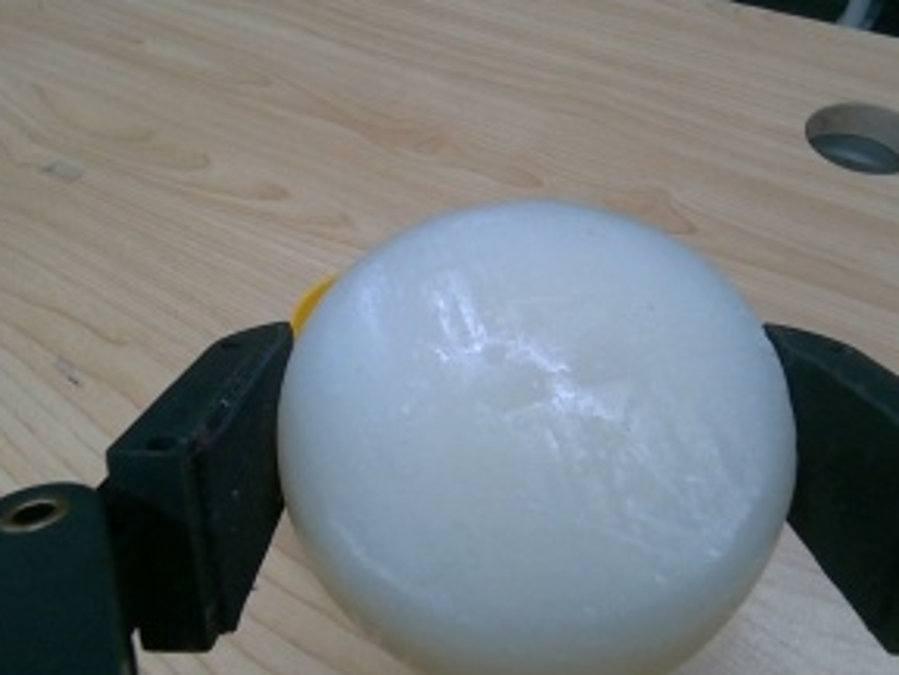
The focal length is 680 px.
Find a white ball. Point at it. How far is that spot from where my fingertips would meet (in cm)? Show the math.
Where the fingertips would meet: pixel (520, 383), depth ~ 11.2 cm
White ball: pixel (538, 423), depth ~ 7.4 cm
Ahead = object depth - fingertip depth = 7.4 - 11.2 = -3.8 cm
Right of the fingertips ~ -0.1 cm
Down from the fingertips ~ 0.2 cm
Distance = sqrt(ahead**2 + right**2 + down**2) = sqrt((-3.8)**2 + (-0.1)**2 + 0.2**2) = 3.8 cm
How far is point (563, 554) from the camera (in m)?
0.070
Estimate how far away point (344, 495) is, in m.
0.075
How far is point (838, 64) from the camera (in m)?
0.332
